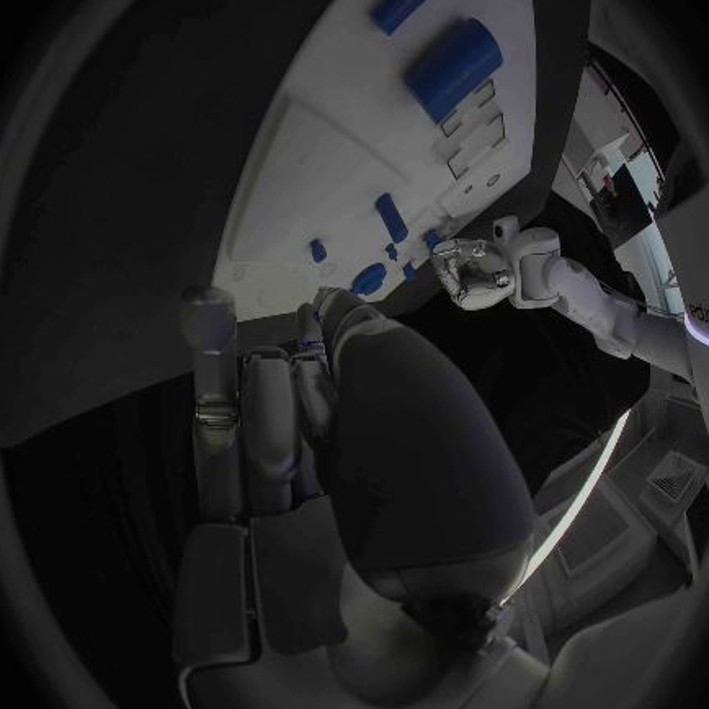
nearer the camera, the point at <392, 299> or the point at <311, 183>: point at <311, 183>
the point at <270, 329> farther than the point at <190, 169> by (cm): 24.4
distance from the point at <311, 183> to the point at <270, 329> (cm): 23.8
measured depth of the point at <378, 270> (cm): 33.7
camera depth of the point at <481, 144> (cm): 15.6
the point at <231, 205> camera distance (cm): 13.7
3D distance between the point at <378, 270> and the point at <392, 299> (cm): 27.2
